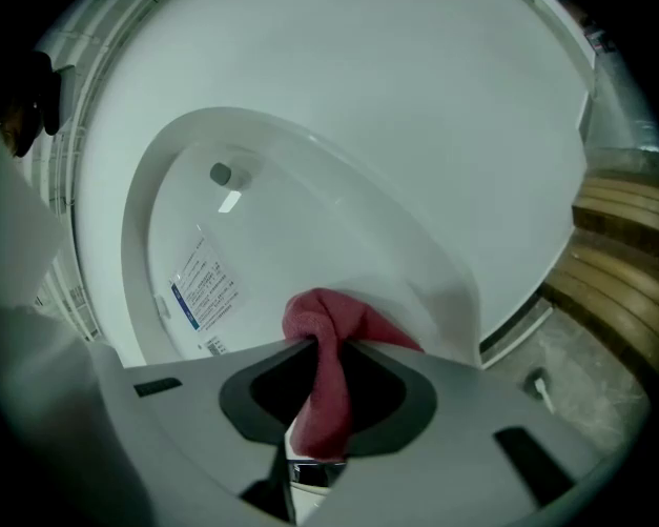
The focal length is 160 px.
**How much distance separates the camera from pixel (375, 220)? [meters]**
0.125 m.

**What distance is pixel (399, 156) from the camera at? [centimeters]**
11.4 cm.

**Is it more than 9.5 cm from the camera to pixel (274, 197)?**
Yes.

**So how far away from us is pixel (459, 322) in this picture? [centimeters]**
12.6 cm.

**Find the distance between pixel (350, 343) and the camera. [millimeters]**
98 mm.

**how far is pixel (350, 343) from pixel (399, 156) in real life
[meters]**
0.153 m.

